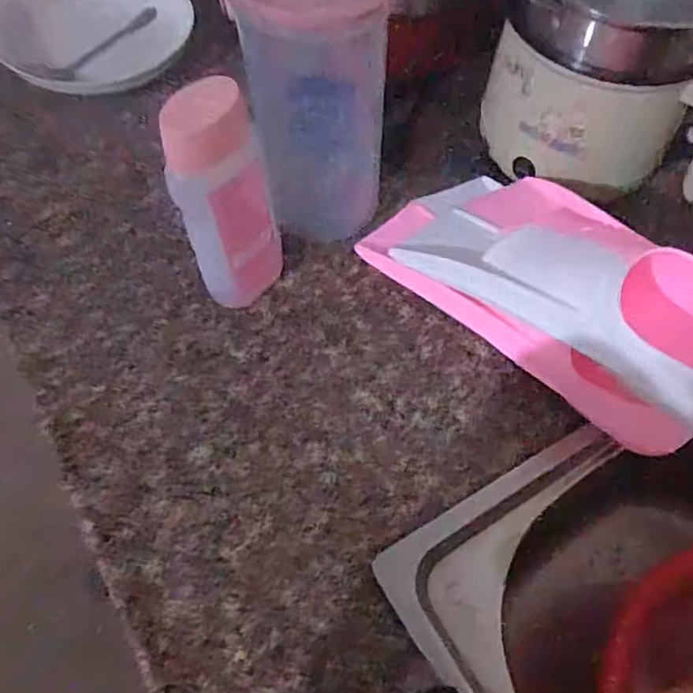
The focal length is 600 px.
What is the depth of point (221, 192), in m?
0.376
